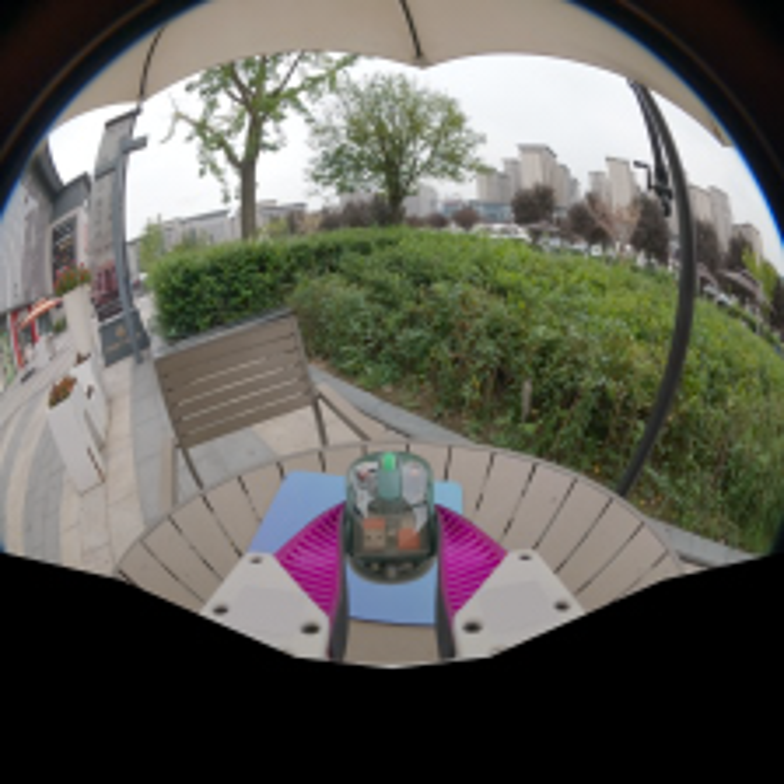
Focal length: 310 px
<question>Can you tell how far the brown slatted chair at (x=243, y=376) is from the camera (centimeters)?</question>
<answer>84.3 cm.</answer>
